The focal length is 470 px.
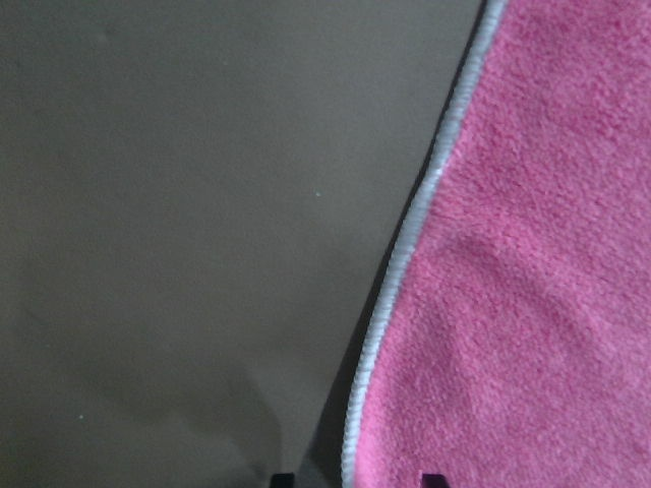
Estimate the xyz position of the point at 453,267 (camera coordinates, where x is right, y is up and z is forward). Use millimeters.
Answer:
(44, -7, 163)

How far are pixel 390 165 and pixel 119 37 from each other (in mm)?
99

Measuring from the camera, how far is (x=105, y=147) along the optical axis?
15.7 centimetres

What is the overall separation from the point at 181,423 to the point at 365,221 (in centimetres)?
9.5

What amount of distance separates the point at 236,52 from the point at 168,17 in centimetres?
2.5

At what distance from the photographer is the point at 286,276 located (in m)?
0.163

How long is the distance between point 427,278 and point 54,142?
0.133m

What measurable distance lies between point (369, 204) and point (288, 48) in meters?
0.059

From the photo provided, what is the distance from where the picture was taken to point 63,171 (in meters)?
0.157

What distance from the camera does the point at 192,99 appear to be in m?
0.157

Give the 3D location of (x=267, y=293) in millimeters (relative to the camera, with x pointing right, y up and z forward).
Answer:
(-20, -16, 163)

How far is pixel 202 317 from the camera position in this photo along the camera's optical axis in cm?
16.3

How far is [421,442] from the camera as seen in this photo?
0.164 meters

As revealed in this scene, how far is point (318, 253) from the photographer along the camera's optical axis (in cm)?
16.3

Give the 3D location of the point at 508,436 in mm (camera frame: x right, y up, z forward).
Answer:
(64, -67, 166)

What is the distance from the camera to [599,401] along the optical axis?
168 millimetres

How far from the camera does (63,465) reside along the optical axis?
0.164 meters

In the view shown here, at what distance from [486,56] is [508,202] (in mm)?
50
